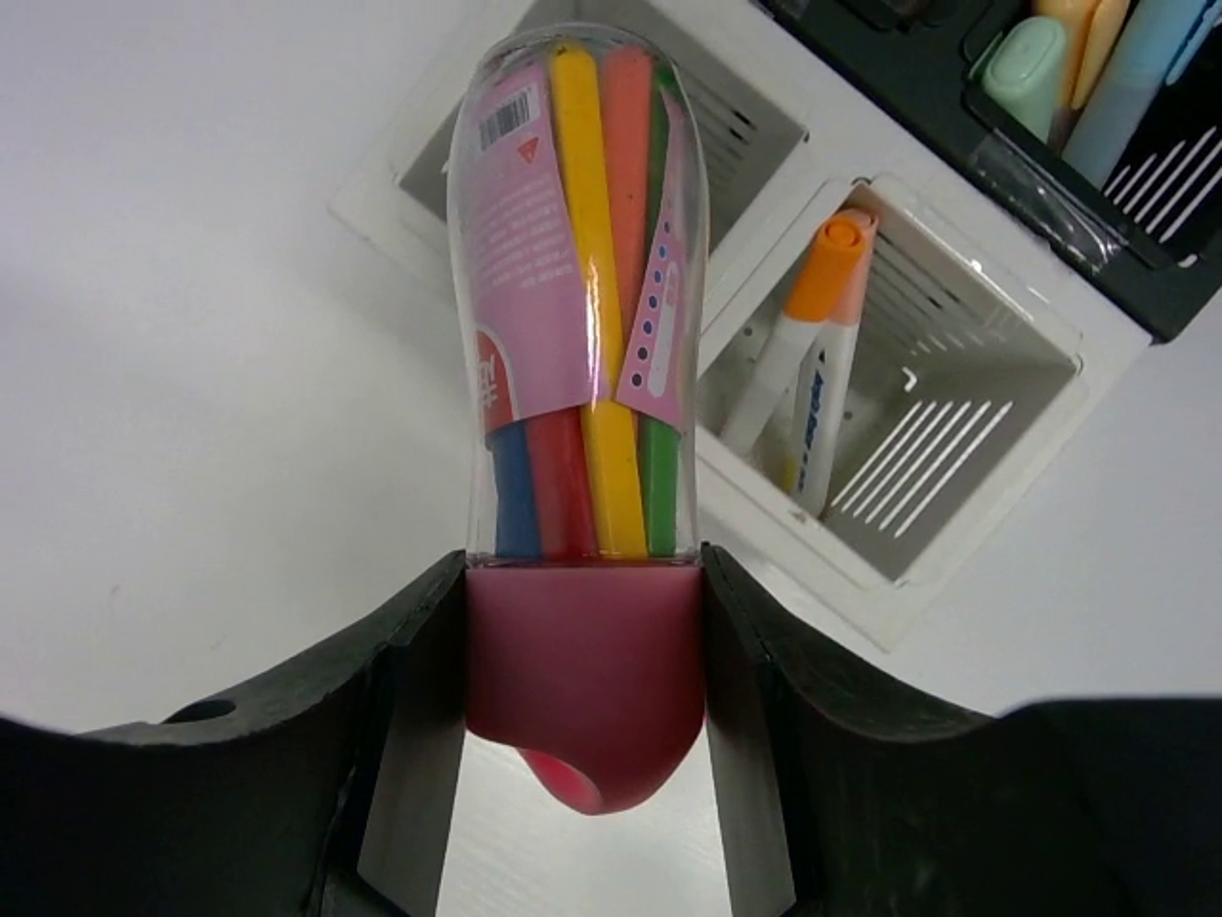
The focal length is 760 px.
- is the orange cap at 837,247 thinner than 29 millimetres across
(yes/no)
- yes
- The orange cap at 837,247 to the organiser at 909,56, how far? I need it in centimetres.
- I get 5.2 centimetres.
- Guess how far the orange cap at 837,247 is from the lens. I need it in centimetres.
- Estimated at 18.9 centimetres.
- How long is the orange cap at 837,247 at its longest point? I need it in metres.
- 0.031 metres.
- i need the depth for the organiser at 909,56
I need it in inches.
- 7.4 inches from the camera.
